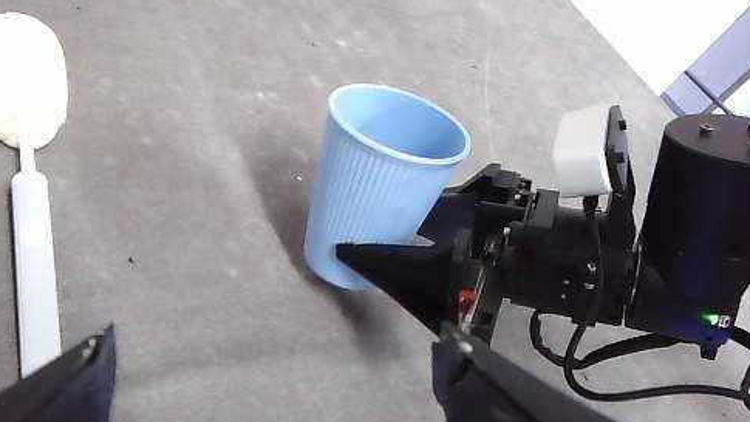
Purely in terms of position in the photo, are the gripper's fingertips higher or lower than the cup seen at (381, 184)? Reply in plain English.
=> In the photo, the gripper's fingertips appear lower than the cup seen at (381, 184).
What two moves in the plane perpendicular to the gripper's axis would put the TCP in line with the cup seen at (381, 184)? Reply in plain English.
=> The sideways and vertical offset from the gripper's axis to the cup seen at (381, 184) is 0.058 m right and 0.050 m down.
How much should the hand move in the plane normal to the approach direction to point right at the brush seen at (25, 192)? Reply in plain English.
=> The in-plane displacement from the gripper axis to the brush seen at (25, 192) amounts to 0.136 m left and 0.054 m down.
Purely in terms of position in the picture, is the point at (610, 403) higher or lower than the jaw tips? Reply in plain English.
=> The point at (610, 403) is lower in the picture.
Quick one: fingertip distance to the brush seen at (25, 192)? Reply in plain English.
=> The distance from the fingertips to the brush seen at (25, 192) is 0.285 m.
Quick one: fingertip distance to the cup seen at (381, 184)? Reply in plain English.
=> The distance from the fingertips to the cup seen at (381, 184) is 0.260 m.
